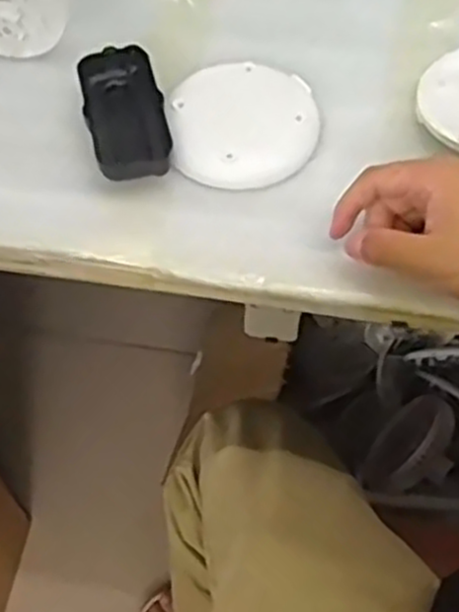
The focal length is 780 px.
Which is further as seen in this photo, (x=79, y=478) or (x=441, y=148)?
(x=79, y=478)

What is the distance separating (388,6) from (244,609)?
0.474m

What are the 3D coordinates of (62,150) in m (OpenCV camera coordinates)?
(-0.115, -0.105, 0.551)

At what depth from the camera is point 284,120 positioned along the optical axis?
0.560 m

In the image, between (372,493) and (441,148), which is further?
(372,493)

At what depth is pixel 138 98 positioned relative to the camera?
0.573m

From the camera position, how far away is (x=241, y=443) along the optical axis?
2.238ft

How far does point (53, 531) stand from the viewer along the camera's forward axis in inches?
58.99

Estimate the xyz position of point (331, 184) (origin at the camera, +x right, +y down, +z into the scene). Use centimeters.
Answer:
(6.8, -8.0, 55.0)

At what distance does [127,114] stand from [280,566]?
347 mm

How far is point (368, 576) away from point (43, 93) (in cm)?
43.0

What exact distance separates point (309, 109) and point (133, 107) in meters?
0.123

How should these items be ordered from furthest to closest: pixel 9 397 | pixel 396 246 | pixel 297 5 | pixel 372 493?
pixel 9 397 > pixel 372 493 > pixel 297 5 > pixel 396 246

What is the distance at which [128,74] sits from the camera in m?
0.586

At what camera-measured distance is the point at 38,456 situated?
1.502 m

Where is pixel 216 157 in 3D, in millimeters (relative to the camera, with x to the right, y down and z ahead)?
(-9, -97, 541)

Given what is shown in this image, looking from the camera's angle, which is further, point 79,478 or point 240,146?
point 79,478

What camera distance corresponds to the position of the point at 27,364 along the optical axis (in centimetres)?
147.4

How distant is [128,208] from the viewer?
1.742 feet

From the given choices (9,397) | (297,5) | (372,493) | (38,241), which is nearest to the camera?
(38,241)

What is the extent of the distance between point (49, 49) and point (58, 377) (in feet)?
3.153

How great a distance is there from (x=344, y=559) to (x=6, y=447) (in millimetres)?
1049

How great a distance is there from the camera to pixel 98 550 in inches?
59.75
